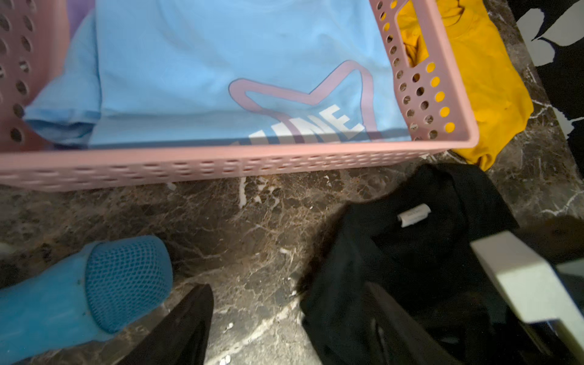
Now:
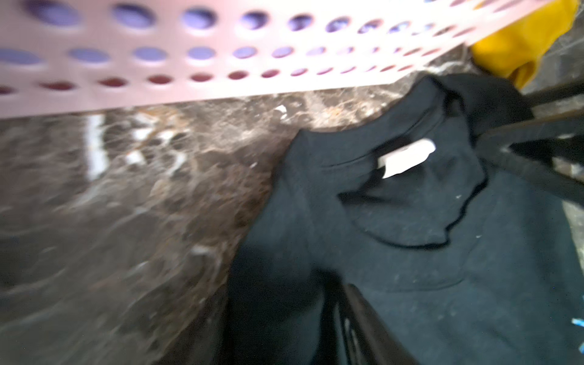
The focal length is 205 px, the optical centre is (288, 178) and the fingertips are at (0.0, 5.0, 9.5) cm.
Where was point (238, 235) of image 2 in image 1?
[301, 246]
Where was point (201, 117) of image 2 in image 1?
[287, 180]
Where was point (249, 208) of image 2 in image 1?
[308, 231]
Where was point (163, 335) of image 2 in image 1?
[264, 294]
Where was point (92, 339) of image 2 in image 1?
[235, 287]
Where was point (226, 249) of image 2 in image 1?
[295, 252]
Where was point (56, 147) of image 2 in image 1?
[227, 192]
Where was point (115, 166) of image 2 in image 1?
[249, 202]
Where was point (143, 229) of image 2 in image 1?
[259, 236]
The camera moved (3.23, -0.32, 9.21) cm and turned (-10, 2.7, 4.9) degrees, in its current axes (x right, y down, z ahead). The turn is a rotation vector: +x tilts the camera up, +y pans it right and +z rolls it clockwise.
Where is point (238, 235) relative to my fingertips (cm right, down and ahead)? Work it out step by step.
Same point in image 1: (301, 246)
Lens distortion: small
Without the rotation = (301, 246) rotated by (10, -2.7, -4.9) degrees = (295, 207)
Shift in x = 295 - 238 = 57 px
Pixels from centre = 295 - 288 = 7 px
Depth = (focal length * move right - pixels from centre * move ahead) / shift = (205 * 3.23 - 7 * 9.21) / 57 = (662.15 - 64.47) / 57 = 597.68 / 57 = 10.5 cm
Right of the camera = (x - centre x) * depth / focal length = (238 - 288) * 10.5 / 205 = -2.6 cm
Down from the camera = (y - centre y) * depth / focal length = (235 - 178) * 10.5 / 205 = 2.9 cm
Offset = (right, down, depth) - fingertips = (-2.6, 2.9, 10.5) - (0.0, 5.0, 9.5) = (-2.6, -2.1, 1.0) cm
Between the fingers? no
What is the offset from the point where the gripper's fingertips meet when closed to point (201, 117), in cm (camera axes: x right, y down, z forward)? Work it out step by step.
Same point in image 1: (287, 180)
Lens distortion: small
Without the rotation = (287, 180) rotated by (10, -2.7, -4.9) degrees = (276, 144)
Shift in x = 276 - 201 = 75 px
Pixels from centre = 276 - 288 = -12 px
Depth = (focal length * move right - pixels from centre * move ahead) / shift = (205 * 3.23 - (-12) * 9.21) / 75 = (662.15 - (-110.52)) / 75 = 772.67 / 75 = 10.3 cm
Right of the camera: about -4.3 cm
Down from the camera: about -2.9 cm
Offset = (right, down, depth) - fingertips = (-4.3, -2.9, 10.3) - (0.0, 5.0, 9.5) = (-4.3, -7.9, 0.8) cm
Between the fingers? no
